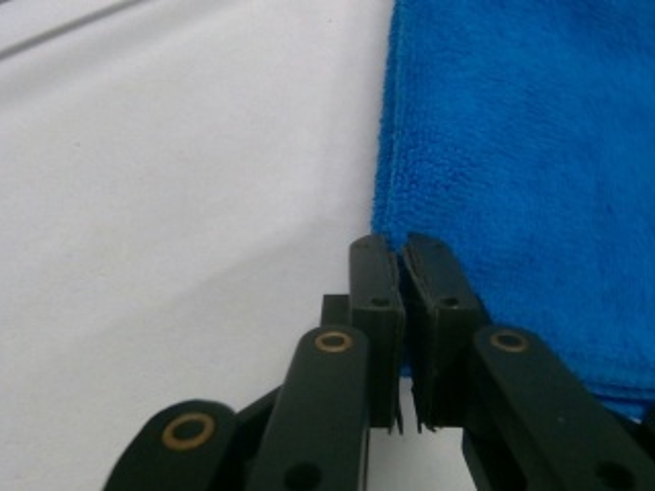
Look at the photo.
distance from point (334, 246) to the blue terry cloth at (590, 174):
8 cm
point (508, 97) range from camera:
13 cm
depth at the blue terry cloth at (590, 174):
12 cm
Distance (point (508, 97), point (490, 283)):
6 cm
